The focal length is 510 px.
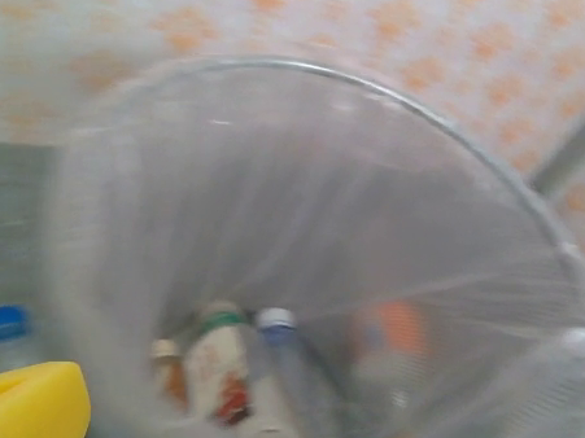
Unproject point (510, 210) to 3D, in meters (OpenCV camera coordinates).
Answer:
(0.135, -0.005, 0.305)

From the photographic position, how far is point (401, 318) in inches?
14.79

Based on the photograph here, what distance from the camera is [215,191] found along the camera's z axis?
36.2cm

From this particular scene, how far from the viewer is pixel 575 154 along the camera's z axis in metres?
0.783

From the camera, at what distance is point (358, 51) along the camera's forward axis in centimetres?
56.7

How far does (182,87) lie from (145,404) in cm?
17.6

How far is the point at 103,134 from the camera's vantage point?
0.718 ft

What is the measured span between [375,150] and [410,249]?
2.92 inches

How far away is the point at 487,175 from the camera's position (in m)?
0.314

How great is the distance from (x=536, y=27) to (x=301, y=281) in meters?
0.437

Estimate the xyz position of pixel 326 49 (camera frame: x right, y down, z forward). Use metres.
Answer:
(0.038, -0.187, 0.556)

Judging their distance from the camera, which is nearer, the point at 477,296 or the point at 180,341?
the point at 477,296

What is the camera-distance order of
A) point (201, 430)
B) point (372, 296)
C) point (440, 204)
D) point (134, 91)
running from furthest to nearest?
point (372, 296)
point (440, 204)
point (134, 91)
point (201, 430)

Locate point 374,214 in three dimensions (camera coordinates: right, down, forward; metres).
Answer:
(0.060, -0.003, 0.371)

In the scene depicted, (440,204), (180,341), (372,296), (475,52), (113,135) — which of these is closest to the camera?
(113,135)

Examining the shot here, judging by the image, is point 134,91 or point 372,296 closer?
point 134,91

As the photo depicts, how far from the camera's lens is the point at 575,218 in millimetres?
810

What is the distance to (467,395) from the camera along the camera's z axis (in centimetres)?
28.9

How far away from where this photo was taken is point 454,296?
33.1cm

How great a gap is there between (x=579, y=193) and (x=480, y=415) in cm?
66.7

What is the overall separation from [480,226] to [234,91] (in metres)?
0.176

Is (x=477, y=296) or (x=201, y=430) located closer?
(x=201, y=430)

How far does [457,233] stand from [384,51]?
1.043ft
